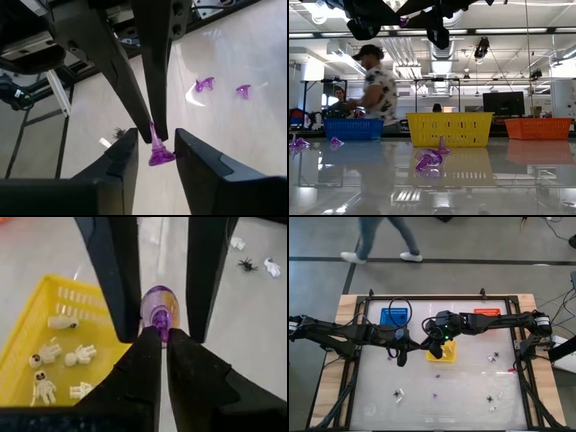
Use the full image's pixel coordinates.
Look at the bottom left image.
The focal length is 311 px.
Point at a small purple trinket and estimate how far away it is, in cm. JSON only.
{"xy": [160, 308], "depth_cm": 11.5}
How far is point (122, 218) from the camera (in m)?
0.122
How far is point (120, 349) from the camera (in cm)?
34.9
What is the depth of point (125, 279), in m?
0.111
